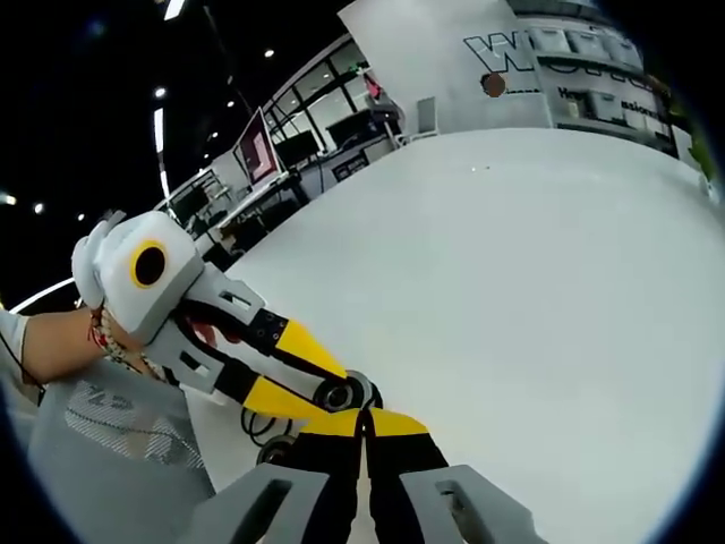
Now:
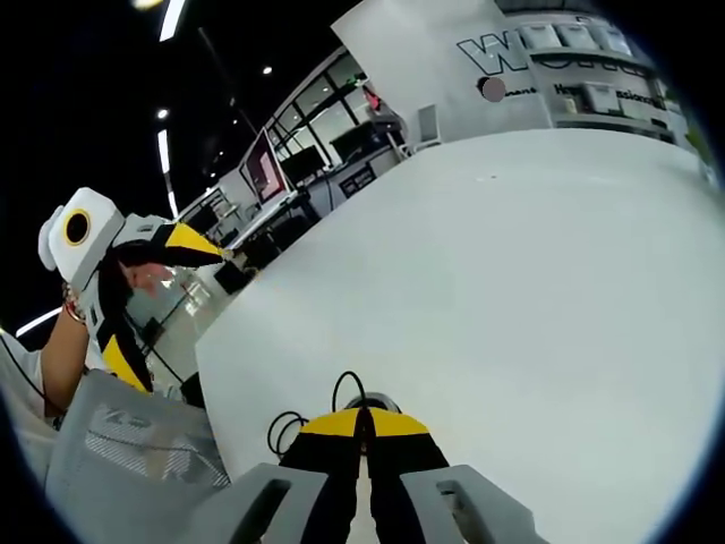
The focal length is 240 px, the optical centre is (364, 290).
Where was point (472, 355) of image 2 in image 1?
[460, 342]
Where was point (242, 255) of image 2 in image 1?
[231, 238]
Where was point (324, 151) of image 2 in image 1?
[319, 136]
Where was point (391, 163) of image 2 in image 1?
[386, 151]
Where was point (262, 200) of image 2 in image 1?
[253, 180]
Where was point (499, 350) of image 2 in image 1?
[488, 339]
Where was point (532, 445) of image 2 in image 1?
[522, 441]
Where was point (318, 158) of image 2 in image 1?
[313, 142]
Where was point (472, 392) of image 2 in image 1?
[459, 381]
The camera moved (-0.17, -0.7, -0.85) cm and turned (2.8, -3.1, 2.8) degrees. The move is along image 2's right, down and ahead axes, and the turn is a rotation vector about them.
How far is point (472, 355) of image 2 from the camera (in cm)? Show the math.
In image 1: (460, 342)
Lens distortion: too large to triangulate
Depth ≈ 15.6 cm
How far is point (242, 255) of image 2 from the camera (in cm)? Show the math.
In image 1: (231, 238)
Lens distortion: too large to triangulate
Depth ≈ 360.5 cm
